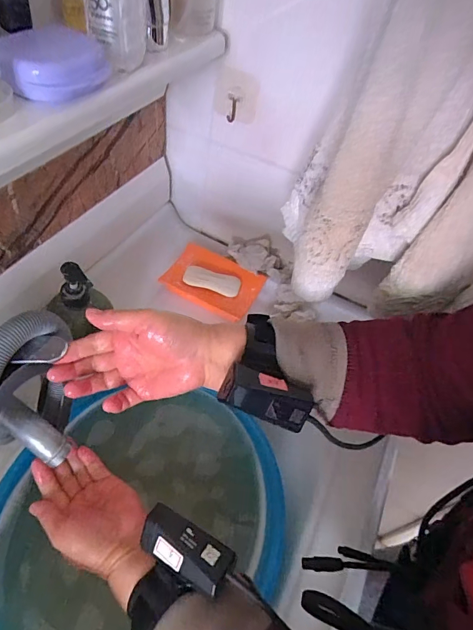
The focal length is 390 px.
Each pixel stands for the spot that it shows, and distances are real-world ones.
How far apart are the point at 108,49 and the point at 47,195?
0.168 metres

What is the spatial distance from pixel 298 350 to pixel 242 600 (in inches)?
7.18

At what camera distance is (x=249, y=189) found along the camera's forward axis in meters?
0.575

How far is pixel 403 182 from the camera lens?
369mm

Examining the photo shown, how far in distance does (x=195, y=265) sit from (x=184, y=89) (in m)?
0.241

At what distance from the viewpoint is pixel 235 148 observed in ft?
1.777

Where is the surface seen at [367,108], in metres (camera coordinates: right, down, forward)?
(0.090, -0.143, 0.275)

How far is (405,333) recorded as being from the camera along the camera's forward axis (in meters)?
0.339

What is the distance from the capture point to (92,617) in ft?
1.201

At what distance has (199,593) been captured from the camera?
0.283 meters

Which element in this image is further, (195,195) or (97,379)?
(195,195)

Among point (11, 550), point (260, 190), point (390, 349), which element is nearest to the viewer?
point (390, 349)

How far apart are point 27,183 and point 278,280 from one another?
360mm

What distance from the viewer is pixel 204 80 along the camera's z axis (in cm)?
46.7

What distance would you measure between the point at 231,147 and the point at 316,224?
26.7 cm

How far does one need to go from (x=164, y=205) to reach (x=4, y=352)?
387 mm

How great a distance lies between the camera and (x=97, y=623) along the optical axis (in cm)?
36.4

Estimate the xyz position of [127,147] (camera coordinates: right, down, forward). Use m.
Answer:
(-0.142, -0.219, 0.498)

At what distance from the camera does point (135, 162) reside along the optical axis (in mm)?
518

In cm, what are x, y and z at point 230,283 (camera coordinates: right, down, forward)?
(-1.0, -4.9, 59.4)

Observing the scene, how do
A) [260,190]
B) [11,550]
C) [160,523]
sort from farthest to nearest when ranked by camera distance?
[260,190], [11,550], [160,523]

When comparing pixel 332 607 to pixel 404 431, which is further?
pixel 404 431
